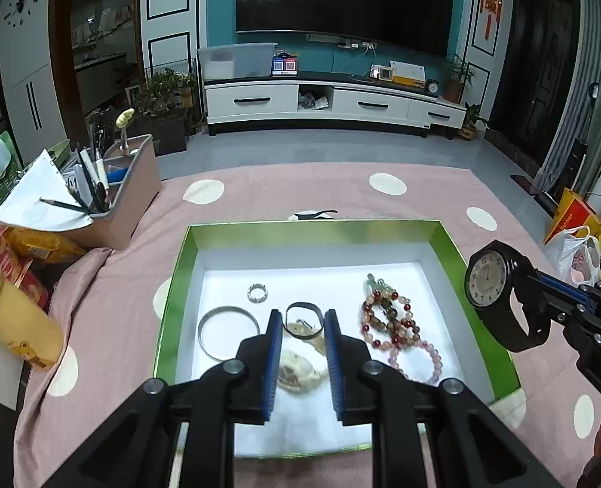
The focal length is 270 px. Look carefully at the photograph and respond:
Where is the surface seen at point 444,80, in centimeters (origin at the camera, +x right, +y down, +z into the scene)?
(127.3, -145.6, 175.6)

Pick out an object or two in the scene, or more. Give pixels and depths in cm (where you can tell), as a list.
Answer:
- pale watch (302, 374): 18.6 cm
- bead bracelets (392, 321)

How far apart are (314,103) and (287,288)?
1.707 metres

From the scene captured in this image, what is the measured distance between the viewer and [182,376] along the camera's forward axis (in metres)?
0.187

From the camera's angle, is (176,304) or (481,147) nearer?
(176,304)

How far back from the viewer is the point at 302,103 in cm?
162.6

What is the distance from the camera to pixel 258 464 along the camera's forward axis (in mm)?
158

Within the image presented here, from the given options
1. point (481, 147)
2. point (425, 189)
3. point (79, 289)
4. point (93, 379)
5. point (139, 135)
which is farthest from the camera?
point (481, 147)

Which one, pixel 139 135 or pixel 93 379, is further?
pixel 139 135

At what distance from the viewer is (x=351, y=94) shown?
1.565m

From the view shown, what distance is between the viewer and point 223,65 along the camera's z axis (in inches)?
51.65

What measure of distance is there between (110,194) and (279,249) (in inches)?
10.23

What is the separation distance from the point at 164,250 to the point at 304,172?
10.69 inches

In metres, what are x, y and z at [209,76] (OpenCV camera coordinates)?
(-0.571, -1.052, 1.344)

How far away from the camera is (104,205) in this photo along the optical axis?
0.289 m

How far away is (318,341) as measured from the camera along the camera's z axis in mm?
235

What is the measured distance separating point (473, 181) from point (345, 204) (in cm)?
36.6

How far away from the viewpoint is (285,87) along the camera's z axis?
4.831ft
